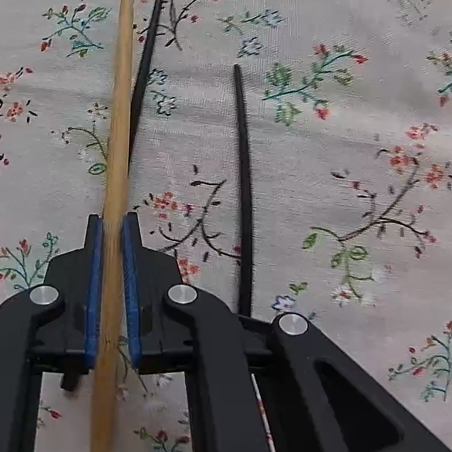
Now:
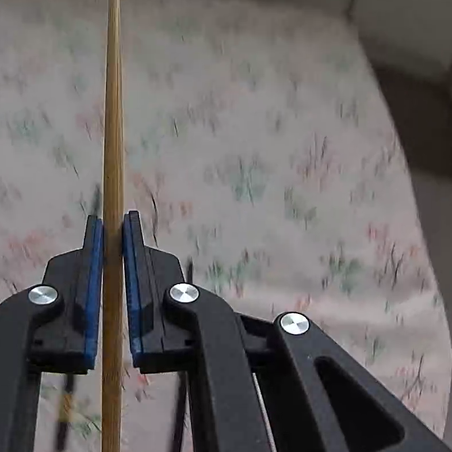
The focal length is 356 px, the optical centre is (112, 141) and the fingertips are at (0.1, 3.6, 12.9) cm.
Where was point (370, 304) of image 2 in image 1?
out of view
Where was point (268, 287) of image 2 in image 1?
[362, 103]
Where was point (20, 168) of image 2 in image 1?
out of view
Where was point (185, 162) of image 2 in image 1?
out of view
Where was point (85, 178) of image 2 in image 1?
out of view
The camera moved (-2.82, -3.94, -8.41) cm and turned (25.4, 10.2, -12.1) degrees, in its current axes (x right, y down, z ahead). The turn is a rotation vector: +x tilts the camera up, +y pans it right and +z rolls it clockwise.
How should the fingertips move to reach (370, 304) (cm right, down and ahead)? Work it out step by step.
In image 1: out of view, so can't triangulate
Depth ≈ 18.2 cm
Right of the camera ≈ 18.2 cm
Down from the camera ≈ 11.6 cm
Offset = (right, down, depth) - fingertips = (18.2, 11.6, 18.2) - (0.1, 3.6, 12.9) = (18.1, 8.0, 5.3) cm
Between the fingers? no
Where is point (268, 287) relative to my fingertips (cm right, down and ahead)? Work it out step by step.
In image 1: (362, 103)
Lens distortion: too large to triangulate
Depth ≈ 20.9 cm
Right of the camera ≈ 10.5 cm
Down from the camera ≈ 9.9 cm
Offset = (right, down, depth) - fingertips = (10.5, 9.9, 20.9) - (0.1, 3.6, 12.9) = (10.4, 6.3, 8.0) cm
Between the fingers? no
